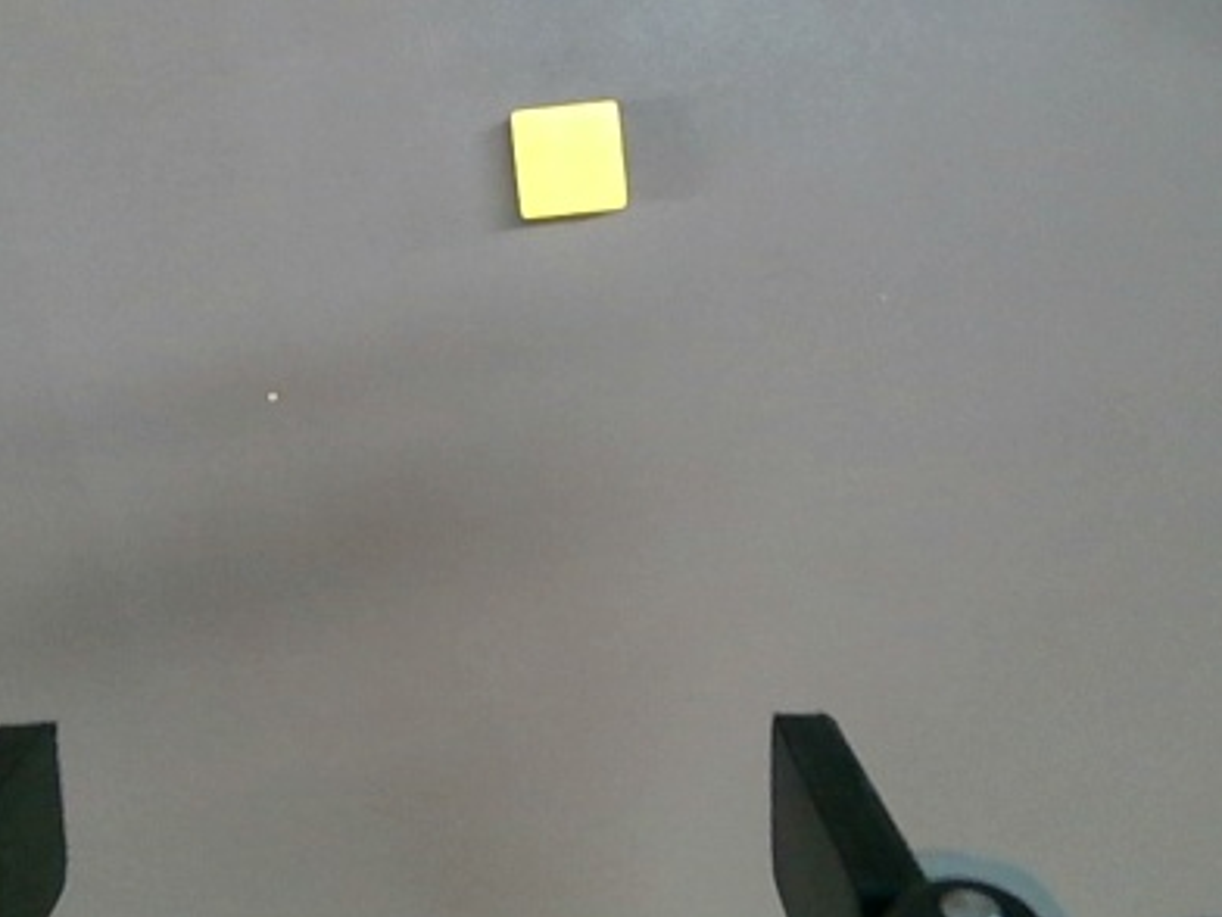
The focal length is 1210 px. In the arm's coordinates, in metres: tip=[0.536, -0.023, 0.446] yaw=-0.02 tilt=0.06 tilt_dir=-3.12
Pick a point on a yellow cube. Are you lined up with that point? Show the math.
Yellow cube: at (562, 141)
Where the gripper would land: (520, 314)
Error right in the picture ≈ 0.021 m
Error up in the picture ≈ 0.085 m
Picture right, in the arm's axes = (cos(yaw), sin(yaw)) = (cos(-0.02), sin(-0.02)) = (1.000, -0.020)
Picture up, in the arm's axes = (-sin(yaw), cos(yaw)) = (0.020, 1.000)
Move = error right * picture right + error up * picture up = 0.021 * (1.000, -0.020) + 0.085 * (0.020, 1.000) = (0.023, 0.085) m
Goal = tip + move = (0.536, -0.023) + (0.023, 0.085) = (0.559, 0.062) m
Length of the move = sqrt(0.023^2 + 0.085^2) = 0.088 m
Lined up (within 0.02 m)? 0.088 >= 0.02, so no
